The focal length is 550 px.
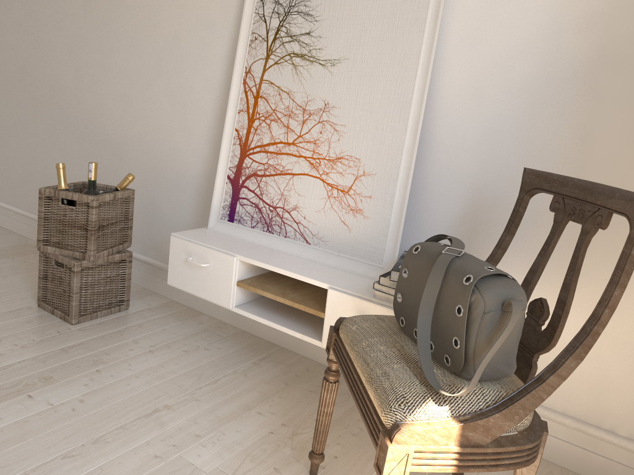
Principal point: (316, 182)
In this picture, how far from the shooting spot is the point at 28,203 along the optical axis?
11.0ft

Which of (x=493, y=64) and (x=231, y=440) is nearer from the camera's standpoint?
(x=231, y=440)

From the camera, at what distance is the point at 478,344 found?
1.06m

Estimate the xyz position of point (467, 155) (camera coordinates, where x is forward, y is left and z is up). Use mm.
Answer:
(1774, -488, 88)

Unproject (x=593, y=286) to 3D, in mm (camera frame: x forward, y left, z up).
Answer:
(1582, -801, -302)

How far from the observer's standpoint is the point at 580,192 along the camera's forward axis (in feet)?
4.10

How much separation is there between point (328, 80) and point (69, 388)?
1353 millimetres

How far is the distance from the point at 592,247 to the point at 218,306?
5.10 feet

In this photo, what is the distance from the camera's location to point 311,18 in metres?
2.02

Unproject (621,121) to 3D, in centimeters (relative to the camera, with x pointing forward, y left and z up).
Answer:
(152, -85, 17)

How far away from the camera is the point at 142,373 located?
6.31 feet

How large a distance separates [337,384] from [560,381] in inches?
23.6

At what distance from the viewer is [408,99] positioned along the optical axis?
5.86ft

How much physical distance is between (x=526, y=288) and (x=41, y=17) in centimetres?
305

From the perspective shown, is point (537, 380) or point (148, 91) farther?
point (148, 91)

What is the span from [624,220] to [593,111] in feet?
1.05

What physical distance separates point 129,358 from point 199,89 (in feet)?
3.83

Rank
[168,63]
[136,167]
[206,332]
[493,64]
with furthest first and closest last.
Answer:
[136,167]
[168,63]
[206,332]
[493,64]

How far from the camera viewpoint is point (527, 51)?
1.65 m

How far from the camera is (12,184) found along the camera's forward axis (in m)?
3.46

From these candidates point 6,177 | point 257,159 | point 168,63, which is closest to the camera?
point 257,159

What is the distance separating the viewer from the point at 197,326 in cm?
235

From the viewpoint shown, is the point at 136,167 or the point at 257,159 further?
the point at 136,167
